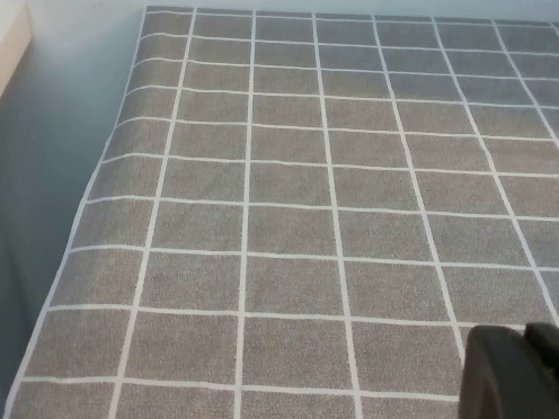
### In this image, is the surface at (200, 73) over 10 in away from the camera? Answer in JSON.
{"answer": true}

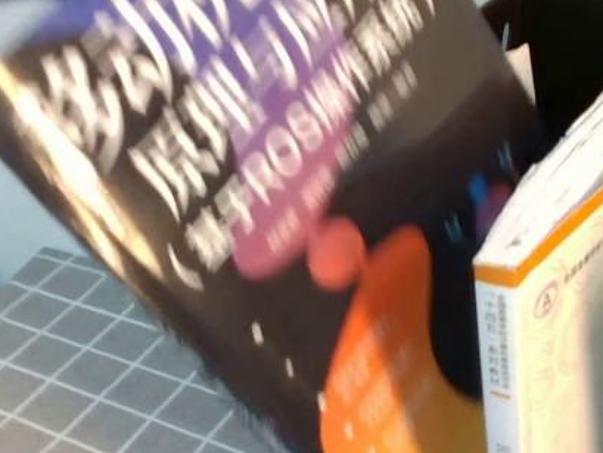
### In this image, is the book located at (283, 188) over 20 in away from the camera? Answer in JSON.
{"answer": false}

